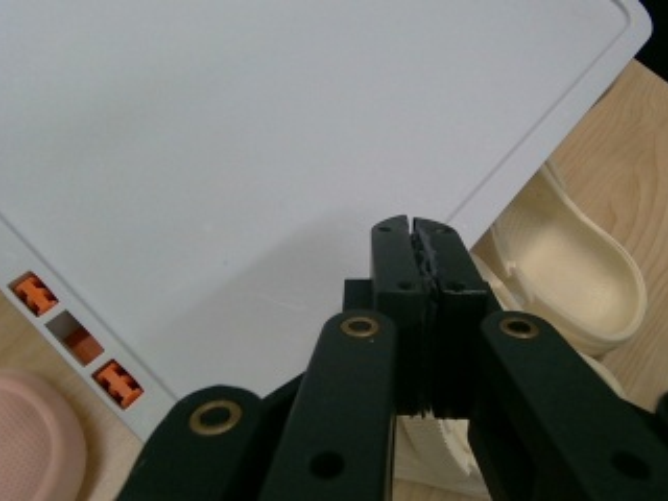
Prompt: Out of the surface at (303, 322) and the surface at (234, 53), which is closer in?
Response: The surface at (303, 322)

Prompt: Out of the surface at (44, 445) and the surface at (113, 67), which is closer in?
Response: The surface at (113, 67)

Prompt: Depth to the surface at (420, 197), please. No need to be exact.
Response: 0.16 metres

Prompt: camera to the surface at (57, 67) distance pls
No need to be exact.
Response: 0.17 metres

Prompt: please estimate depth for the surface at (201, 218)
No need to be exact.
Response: 0.15 metres

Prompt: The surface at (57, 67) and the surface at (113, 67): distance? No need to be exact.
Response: 0.02 metres

